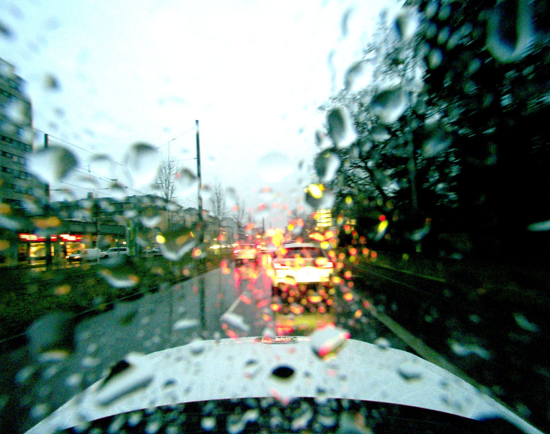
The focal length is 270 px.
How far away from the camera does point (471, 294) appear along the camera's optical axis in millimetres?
6533

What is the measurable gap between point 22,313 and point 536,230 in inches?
466

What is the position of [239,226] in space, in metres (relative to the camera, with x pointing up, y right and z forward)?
(-1.26, -4.52, 33.57)

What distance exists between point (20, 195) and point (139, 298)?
6086 centimetres

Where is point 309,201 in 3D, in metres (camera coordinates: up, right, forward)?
(1.98, 4.51, 34.90)

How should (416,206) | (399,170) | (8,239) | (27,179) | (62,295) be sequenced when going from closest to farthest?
(62,295) → (416,206) → (399,170) → (8,239) → (27,179)

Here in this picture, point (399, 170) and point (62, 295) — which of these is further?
point (399, 170)

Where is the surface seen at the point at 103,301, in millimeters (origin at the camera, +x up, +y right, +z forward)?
(-2128, -4385, 6583)

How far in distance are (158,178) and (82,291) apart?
6551 mm

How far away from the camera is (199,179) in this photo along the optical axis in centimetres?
1854

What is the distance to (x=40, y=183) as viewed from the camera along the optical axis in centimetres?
6252

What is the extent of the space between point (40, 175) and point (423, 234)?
8051cm

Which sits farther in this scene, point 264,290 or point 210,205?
point 210,205

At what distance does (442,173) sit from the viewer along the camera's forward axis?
9.53 meters

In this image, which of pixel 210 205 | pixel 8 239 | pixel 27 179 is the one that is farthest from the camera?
pixel 27 179

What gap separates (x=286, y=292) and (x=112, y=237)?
6182 centimetres

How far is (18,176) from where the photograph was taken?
172ft

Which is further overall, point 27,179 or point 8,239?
point 27,179

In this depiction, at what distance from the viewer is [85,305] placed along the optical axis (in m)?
5.95

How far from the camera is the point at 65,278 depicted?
1239 centimetres

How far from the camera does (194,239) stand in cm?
5381

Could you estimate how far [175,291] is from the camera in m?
8.52

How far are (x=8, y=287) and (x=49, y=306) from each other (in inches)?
254
